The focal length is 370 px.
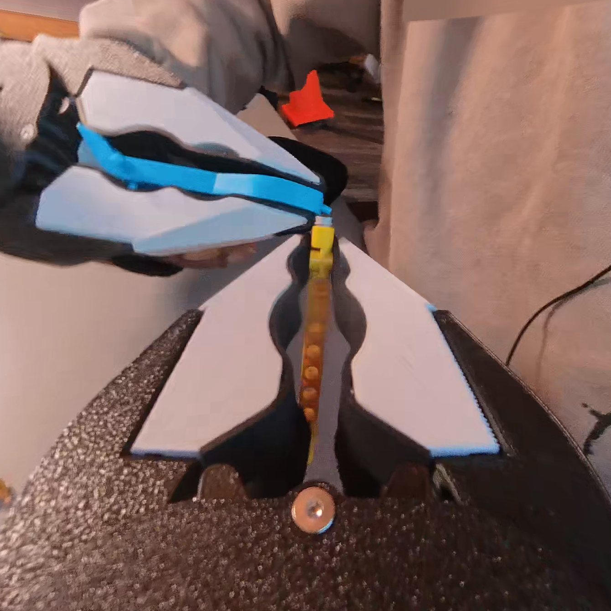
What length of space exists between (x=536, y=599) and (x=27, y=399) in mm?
236

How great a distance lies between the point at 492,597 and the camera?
0.046 m

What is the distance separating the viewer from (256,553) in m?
0.051

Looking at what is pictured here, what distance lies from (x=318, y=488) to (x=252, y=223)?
9.6 centimetres

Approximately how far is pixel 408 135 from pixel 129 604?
240 millimetres

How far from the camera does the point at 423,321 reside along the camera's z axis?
9.2 cm

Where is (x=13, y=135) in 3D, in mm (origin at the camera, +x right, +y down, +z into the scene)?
(-110, -65, 141)

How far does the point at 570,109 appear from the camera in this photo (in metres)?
0.142

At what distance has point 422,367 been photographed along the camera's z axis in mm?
80

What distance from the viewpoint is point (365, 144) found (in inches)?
94.00

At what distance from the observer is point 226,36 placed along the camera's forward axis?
0.876 ft

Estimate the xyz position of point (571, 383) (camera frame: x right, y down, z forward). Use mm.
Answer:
(124, 36, 167)

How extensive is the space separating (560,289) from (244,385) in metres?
0.156

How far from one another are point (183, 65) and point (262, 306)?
9.37 inches

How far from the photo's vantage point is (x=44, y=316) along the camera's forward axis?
0.791 feet

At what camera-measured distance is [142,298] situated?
0.867ft

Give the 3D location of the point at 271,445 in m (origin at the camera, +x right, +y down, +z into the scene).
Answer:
(-0.006, 0.027, 0.074)
